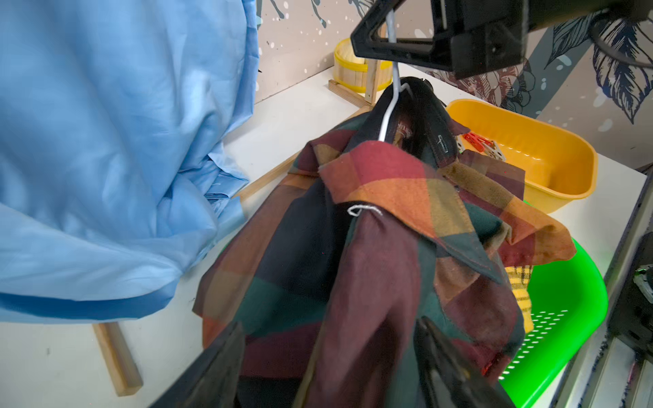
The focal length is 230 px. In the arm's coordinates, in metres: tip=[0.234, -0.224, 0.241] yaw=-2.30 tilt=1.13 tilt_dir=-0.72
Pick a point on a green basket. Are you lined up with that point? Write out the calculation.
Green basket: pixel (572, 292)
Where the gripper would land, going straight down: (328, 369)
Offset right in the picture: about 0.262 m
Offset up in the picture: about 0.057 m
Picture right, in the arm's axes = (cos(yaw), sin(yaw)) = (cos(-2.30), sin(-2.30)) = (-0.666, -0.746)
Picture up, in the arm's axes = (-sin(yaw), cos(yaw)) = (0.746, -0.666)
Move = offset right * picture right + offset up * picture up = 0.262 * (-0.666, -0.746) + 0.057 * (0.746, -0.666) = (-0.132, -0.233) m
Goal = tip + move = (0.234, -0.224) + (-0.132, -0.233) = (0.102, -0.457) m
Distance to move = sqrt((-0.132)^2 + (-0.233)^2) = 0.268 m
Lined up (within 0.02 m)? 0.268 >= 0.02, so no
